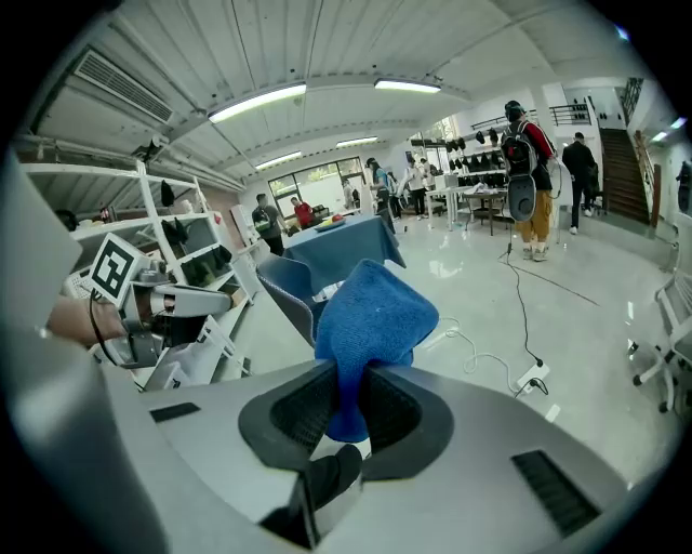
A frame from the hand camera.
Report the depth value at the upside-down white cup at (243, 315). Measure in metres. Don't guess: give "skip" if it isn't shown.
skip

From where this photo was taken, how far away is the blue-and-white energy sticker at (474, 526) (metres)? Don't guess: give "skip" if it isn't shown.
skip

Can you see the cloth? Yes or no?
Yes

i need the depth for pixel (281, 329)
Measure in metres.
Approximately 1.55 m

